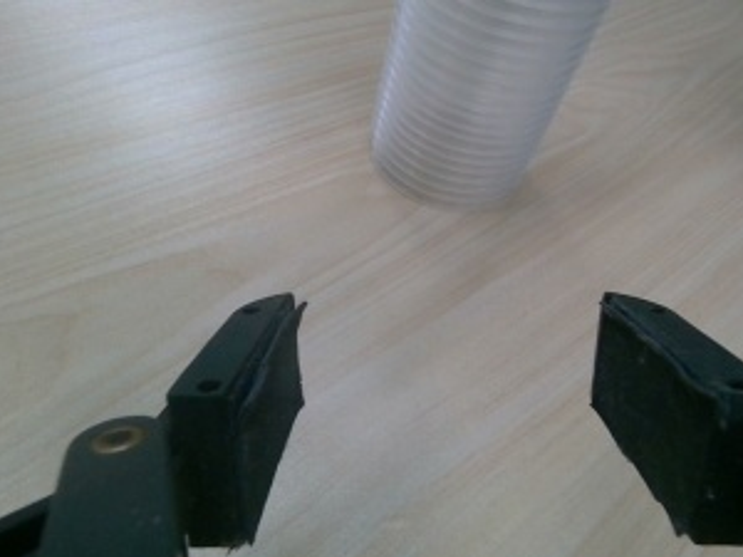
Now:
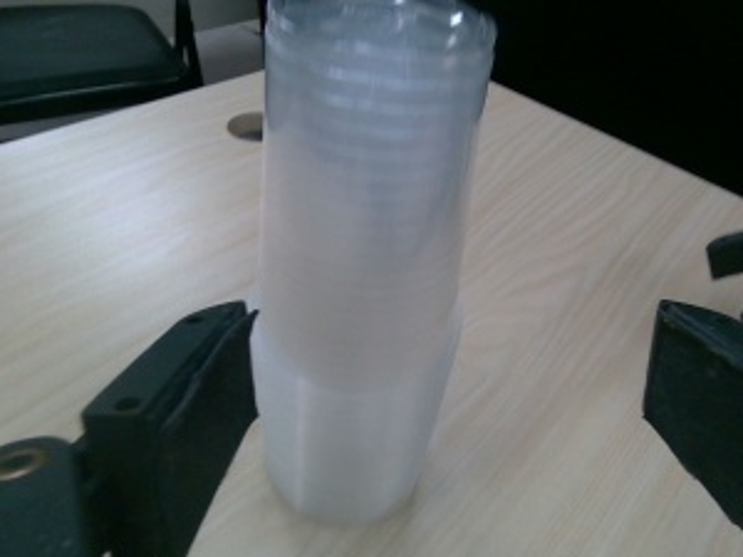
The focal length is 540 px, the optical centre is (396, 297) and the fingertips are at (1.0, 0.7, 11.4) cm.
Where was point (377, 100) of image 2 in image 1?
out of view
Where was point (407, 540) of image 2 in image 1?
[505, 231]
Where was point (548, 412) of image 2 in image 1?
[646, 169]
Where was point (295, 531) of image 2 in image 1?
[397, 202]
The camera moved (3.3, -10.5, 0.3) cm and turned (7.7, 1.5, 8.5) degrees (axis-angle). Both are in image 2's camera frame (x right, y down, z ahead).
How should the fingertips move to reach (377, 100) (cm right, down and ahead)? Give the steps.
Match in image 1: out of view, so can't triangulate
Estimated depth: about 11.1 cm
Right of the camera = (x - centre x) * depth / focal length = (377 - 396) * 11.1 / 540 = -0.4 cm
Down from the camera = (y - centre y) * depth / focal length = (100 - 297) * 11.1 / 540 = -4.0 cm
Offset = (right, down, depth) - fingertips = (-0.4, -4.0, 11.1) - (1.0, 0.7, 11.4) = (-1.4, -4.7, -0.3) cm
Between the fingers? no
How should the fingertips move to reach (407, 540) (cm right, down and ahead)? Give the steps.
Match in image 1: (505, 231)
Lens distortion: small
Corrected for the turn = (505, 231) rotated by (-7.7, -1.5, -8.5) degrees = (484, 290)
Parallax in y = 290 - 540 = -250 px
Pixels from centre = 290 - 297 = -7 px
Depth = (focal length * move down - pixels from centre * move ahead) / parallax = (540 * (-10.5) - (-7) * 0.3) / (-250) = (-5670 - (-2.1)) / (-250) = -5667.9 / (-250) = 22.7 cm
Right of the camera = (x - centre x) * depth / focal length = (407 - 396) * 22.7 / 540 = 0.5 cm
Down from the camera = (y - centre y) * depth / focal length = (540 - 297) * 22.7 / 540 = 10.2 cm
Offset = (right, down, depth) - fingertips = (0.5, 10.2, 22.7) - (1.0, 0.7, 11.4) = (-0.5, 9.5, 11.3) cm
Between the fingers? no
